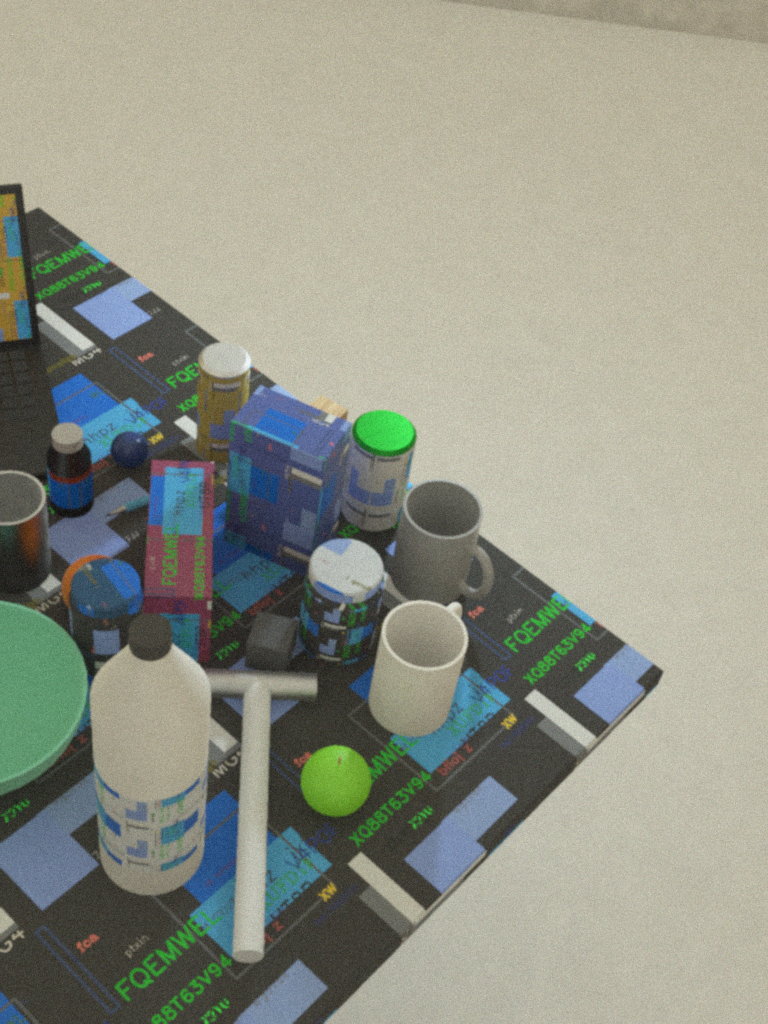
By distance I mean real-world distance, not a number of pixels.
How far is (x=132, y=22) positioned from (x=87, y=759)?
269.4 centimetres

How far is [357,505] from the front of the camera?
4.712 ft

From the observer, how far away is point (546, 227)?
3109mm

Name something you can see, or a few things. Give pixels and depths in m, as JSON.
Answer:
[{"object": "mug", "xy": [436, 556], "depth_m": 1.348}]

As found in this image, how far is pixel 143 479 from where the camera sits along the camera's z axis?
4.836 feet

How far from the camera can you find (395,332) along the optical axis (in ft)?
9.206

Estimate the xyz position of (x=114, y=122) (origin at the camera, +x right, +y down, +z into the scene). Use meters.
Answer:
(-0.619, -0.895, 3.180)

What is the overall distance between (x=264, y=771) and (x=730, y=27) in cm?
315.7

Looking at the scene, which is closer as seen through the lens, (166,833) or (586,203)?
(166,833)

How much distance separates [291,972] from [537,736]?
0.331m

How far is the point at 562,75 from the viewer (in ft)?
11.678

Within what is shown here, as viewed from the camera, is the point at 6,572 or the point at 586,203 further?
the point at 586,203

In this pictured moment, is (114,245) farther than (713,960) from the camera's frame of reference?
Yes

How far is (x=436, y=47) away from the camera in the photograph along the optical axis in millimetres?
3577

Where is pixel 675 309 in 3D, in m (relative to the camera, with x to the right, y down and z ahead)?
(0.625, -0.434, 2.966)

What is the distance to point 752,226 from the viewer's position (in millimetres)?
3209

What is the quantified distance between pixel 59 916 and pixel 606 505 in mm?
1603

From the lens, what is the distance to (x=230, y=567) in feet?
4.620
